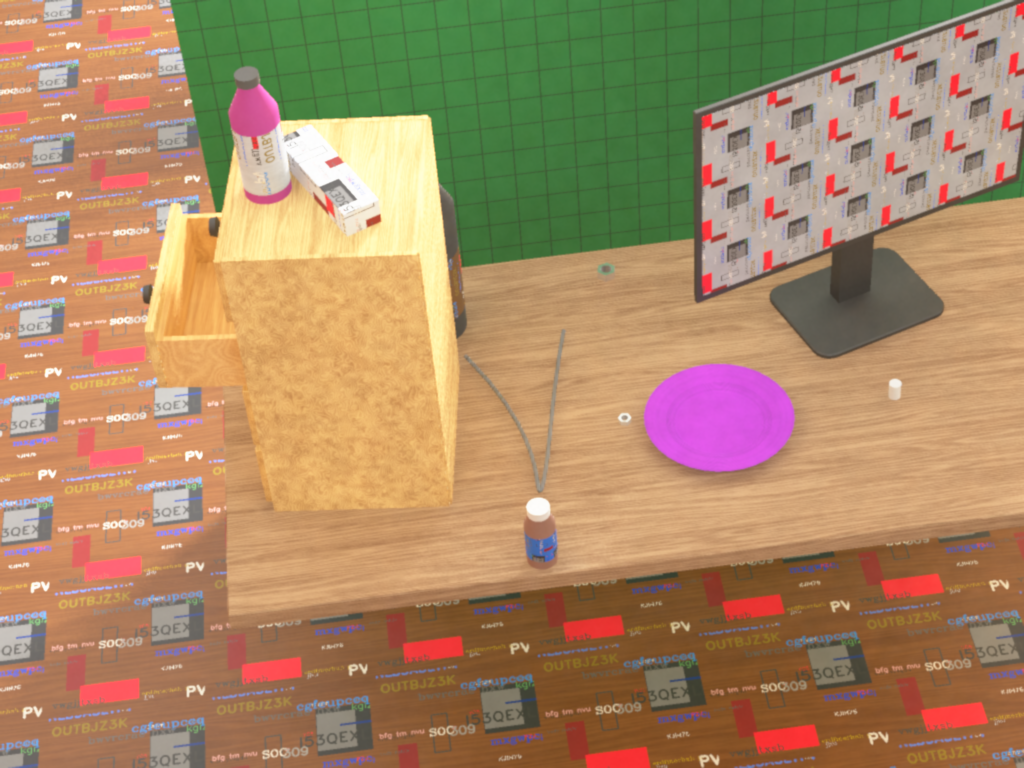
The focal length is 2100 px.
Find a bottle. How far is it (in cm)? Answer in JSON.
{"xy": [259, 140], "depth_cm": 259.1}
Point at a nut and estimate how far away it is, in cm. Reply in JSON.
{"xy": [608, 269], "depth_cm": 321.7}
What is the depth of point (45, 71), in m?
4.877
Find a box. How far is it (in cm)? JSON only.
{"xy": [331, 181], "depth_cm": 262.9}
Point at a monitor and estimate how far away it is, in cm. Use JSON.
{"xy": [856, 172], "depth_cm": 294.2}
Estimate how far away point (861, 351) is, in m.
3.063
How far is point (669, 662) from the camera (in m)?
3.547
